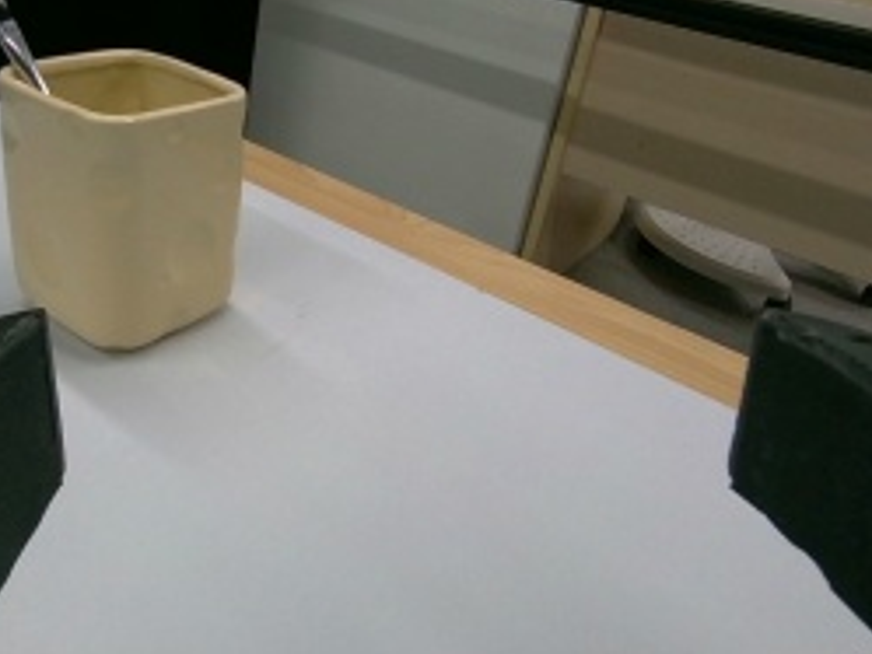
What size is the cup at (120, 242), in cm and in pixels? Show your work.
Real span ≈ 13.7 cm
Endpoints: (120, 50), (120, 347)
Span in pixels = 347 - 50 = 297 px
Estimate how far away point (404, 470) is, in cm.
29.3
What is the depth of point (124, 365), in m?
0.327
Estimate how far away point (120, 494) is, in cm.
26.4
